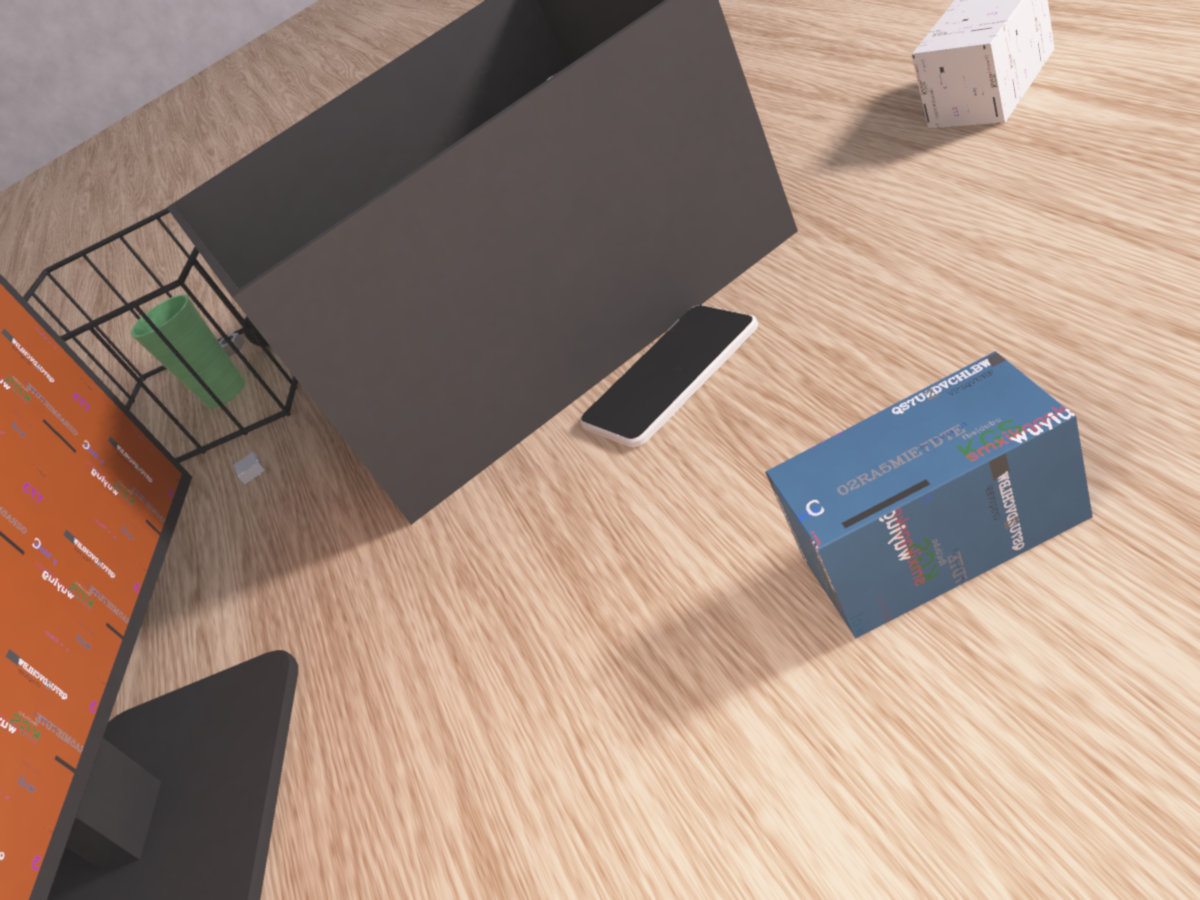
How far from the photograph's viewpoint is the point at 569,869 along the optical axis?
0.490 meters

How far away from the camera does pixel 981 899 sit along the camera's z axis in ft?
1.320

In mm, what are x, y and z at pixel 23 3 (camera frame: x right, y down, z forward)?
(-1441, -1116, 2471)

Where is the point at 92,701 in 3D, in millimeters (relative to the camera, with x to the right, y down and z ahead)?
(-311, 154, 605)

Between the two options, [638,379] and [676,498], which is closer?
[676,498]

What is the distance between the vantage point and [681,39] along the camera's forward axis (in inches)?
27.92

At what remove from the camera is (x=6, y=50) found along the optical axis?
250.0cm

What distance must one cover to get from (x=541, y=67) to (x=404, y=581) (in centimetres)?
54.5

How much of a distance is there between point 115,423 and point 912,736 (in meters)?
0.595

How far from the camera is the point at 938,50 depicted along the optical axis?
0.805 m

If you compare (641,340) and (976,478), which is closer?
(976,478)

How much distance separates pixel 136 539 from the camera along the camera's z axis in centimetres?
70.5

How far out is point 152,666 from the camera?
0.764m

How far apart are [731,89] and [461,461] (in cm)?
34.8

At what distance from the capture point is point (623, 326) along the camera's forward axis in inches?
30.74

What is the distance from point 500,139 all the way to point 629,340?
193 millimetres

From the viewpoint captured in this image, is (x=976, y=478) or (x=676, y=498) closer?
(x=976, y=478)
